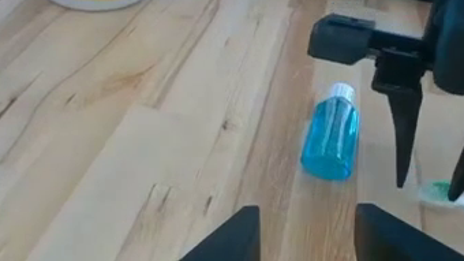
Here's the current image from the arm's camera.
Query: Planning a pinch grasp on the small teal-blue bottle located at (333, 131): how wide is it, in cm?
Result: 3.5 cm
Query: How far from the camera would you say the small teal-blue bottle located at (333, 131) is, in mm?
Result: 317 mm
